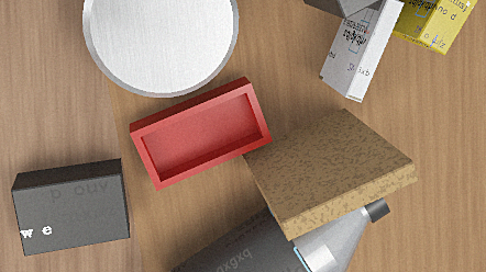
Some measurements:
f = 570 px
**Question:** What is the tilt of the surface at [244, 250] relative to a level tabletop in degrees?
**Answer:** 63

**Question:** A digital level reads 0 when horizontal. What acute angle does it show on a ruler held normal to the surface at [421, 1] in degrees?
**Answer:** 0

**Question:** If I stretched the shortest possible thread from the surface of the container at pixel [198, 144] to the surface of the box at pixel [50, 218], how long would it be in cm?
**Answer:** 1.3

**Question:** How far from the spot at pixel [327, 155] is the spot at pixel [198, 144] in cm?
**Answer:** 8.4

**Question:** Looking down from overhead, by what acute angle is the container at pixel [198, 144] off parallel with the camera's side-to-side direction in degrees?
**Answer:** 20

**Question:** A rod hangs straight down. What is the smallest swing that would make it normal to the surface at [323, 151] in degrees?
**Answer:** 90

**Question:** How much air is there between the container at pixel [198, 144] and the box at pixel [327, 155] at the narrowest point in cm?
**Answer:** 0.7

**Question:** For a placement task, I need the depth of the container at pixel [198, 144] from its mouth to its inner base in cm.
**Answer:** 1.3

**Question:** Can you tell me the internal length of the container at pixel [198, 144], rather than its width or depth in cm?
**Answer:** 6.9

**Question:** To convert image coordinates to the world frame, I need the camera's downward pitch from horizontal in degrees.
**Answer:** 66

